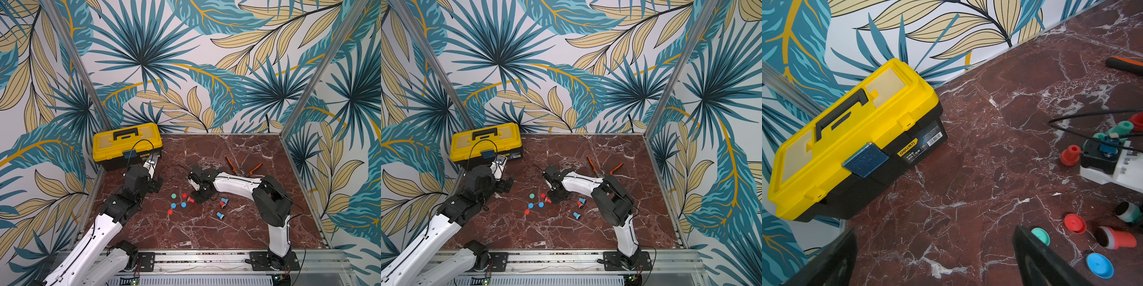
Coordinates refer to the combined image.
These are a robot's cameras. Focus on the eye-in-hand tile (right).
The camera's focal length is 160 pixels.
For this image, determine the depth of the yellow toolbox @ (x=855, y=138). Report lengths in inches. 11.1 inches
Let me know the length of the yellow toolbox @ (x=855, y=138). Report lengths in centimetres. 35.2 centimetres
